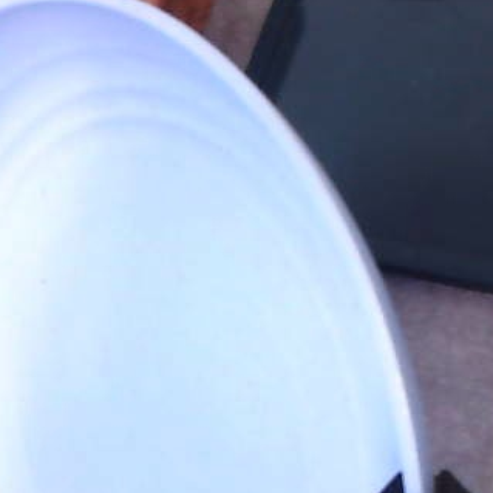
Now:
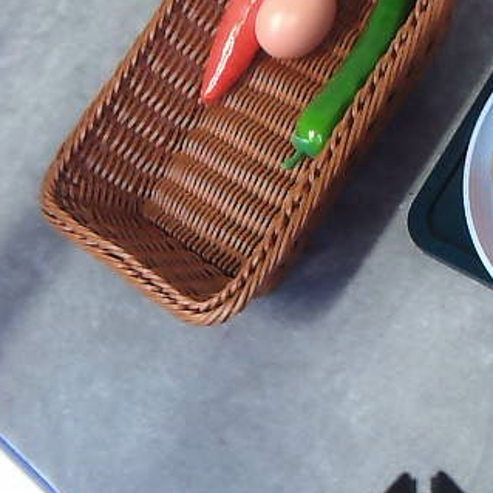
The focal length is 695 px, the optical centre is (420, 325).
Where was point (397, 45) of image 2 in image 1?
hidden
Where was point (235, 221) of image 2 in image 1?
hidden
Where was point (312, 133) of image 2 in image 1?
hidden
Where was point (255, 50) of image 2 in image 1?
hidden
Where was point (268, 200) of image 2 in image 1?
hidden
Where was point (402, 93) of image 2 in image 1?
hidden
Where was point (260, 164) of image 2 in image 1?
hidden
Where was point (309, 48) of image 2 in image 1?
hidden
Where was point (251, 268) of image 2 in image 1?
hidden
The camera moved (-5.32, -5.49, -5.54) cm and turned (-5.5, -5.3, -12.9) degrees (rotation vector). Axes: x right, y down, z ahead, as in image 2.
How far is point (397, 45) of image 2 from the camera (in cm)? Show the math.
Same point in image 1: hidden, so can't triangulate
Depth ≈ 38.6 cm
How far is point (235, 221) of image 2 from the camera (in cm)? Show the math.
Same point in image 1: hidden, so can't triangulate
Depth ≈ 46.1 cm
